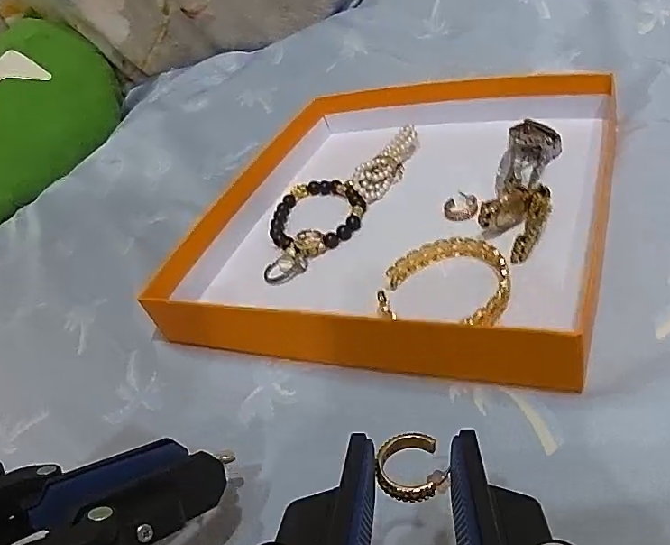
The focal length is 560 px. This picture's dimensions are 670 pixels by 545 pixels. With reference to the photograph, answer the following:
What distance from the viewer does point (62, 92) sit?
1.981 feet

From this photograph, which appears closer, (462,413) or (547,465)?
(547,465)

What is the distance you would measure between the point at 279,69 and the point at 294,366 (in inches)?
14.15

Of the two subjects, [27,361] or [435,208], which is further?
[27,361]

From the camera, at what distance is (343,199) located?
32.6 cm

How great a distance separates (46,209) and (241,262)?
1.077 ft

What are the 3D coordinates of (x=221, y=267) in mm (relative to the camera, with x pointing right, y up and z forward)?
(-65, 3, 316)

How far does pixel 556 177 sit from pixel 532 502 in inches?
8.62

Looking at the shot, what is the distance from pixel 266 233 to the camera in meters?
0.328

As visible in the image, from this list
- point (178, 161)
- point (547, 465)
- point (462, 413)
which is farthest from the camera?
point (178, 161)

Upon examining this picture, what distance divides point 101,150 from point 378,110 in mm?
346

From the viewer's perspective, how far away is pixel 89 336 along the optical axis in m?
0.318

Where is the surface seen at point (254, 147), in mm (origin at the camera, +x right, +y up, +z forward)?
(-64, 97, 425)

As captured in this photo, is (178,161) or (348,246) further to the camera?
(178,161)

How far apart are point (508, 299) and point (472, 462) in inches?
5.04

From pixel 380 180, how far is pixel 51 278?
0.878 feet

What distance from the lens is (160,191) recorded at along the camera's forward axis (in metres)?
0.432

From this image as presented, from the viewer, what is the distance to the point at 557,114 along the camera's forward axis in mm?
312

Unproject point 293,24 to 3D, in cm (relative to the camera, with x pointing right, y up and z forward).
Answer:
(-5.2, 27.0, 56.9)

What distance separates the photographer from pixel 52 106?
59.5 centimetres

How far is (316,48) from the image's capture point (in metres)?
0.502

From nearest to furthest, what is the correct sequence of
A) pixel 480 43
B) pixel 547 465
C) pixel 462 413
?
1. pixel 547 465
2. pixel 462 413
3. pixel 480 43

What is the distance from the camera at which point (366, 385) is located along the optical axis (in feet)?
0.703
